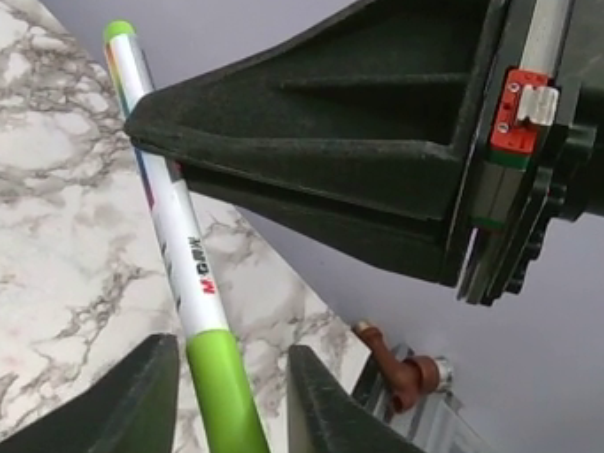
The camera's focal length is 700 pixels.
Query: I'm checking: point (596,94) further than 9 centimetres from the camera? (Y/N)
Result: Y
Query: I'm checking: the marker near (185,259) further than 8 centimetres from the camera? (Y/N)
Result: Y
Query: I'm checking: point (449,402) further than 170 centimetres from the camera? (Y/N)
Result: N
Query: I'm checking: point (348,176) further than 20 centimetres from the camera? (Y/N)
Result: N
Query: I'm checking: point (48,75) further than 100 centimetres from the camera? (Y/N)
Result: N
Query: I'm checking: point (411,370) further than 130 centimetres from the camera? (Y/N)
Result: N
